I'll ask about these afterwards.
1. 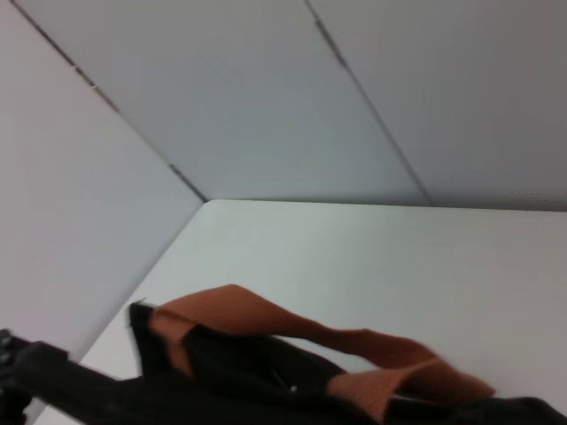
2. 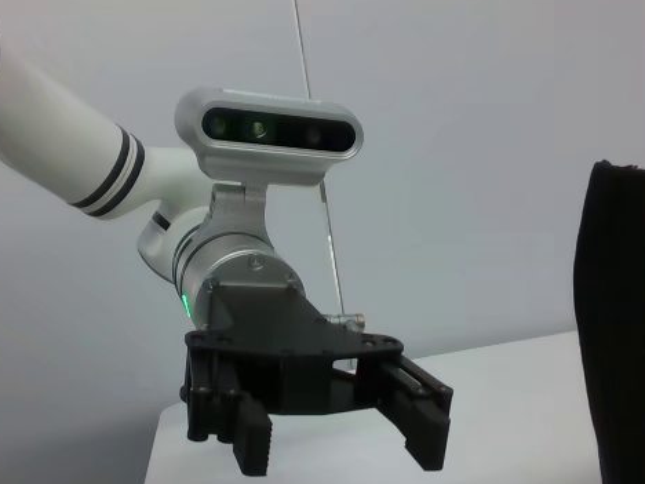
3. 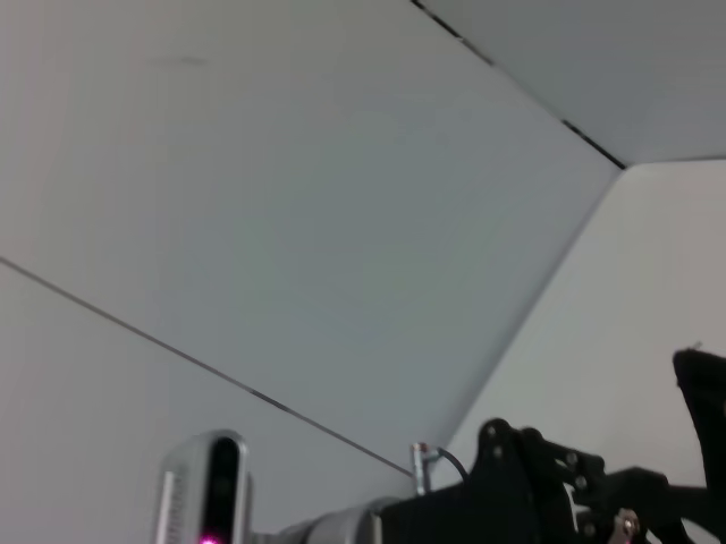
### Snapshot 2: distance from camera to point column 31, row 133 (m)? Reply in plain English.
Point column 31, row 133 appears at a camera distance of 0.461 m.

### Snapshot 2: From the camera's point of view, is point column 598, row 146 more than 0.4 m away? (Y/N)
Y

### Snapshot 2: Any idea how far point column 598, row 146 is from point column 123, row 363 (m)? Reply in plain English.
The vector from point column 598, row 146 to point column 123, row 363 has a length of 0.510 m.

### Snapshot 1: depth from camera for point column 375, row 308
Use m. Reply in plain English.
The camera's distance to point column 375, row 308 comes out to 0.465 m.

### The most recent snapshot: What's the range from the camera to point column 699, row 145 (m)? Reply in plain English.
The z-distance from the camera to point column 699, row 145 is 0.615 m.

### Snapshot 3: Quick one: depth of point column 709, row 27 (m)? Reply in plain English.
The camera sees point column 709, row 27 at a depth of 0.464 m.

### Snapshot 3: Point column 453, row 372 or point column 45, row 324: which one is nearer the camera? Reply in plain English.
Of the two, point column 453, row 372 and point column 45, row 324, the one nearest the camera is point column 45, row 324.

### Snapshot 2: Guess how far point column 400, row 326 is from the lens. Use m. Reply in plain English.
The camera sees point column 400, row 326 at a depth of 0.832 m.

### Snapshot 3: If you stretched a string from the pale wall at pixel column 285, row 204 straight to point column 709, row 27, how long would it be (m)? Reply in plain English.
The straight-line distance between the pale wall at pixel column 285, row 204 and point column 709, row 27 is 0.376 m.

